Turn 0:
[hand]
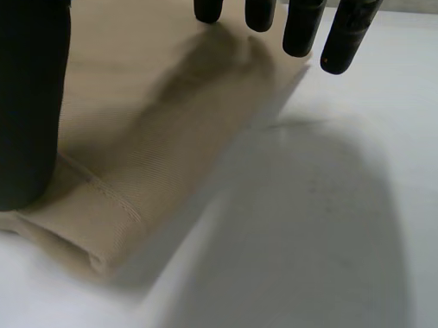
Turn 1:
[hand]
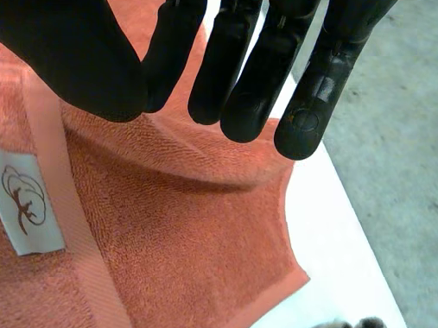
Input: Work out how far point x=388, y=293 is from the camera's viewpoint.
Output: approx. 54.0 cm
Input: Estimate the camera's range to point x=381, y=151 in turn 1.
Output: approx. 54.2 cm
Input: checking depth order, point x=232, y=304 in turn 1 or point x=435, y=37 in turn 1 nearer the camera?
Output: point x=232, y=304 in turn 1
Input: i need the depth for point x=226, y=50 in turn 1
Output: approx. 13.1 cm
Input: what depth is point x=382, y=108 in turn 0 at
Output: approx. 22.3 cm
